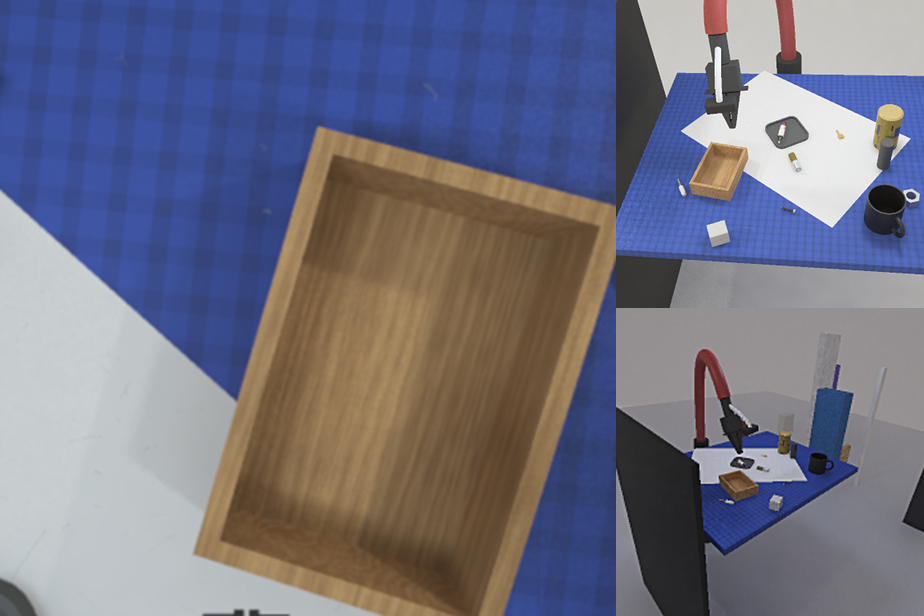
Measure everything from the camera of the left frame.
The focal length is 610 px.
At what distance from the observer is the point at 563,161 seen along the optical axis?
0.841 feet

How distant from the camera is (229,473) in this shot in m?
0.208

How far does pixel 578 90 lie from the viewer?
0.257 meters

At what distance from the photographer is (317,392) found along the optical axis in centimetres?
24.8

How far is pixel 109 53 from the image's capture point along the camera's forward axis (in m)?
0.250

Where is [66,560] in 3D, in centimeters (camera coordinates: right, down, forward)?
(-10.4, 10.8, 24.7)

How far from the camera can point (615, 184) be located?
25.7cm

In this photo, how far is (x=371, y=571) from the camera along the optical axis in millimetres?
226

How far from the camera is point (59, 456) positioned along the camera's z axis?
247 millimetres

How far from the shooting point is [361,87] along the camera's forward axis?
0.833 feet

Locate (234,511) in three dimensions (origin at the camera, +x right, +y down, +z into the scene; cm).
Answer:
(-3.0, 8.2, 24.2)
